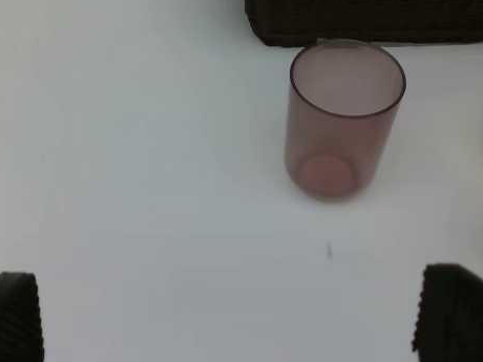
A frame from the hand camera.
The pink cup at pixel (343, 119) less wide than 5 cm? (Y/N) N
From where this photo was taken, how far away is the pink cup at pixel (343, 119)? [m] 0.363 m
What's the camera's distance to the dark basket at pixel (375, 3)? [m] 0.492 m
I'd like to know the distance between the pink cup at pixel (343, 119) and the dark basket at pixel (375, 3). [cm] 16.6 cm
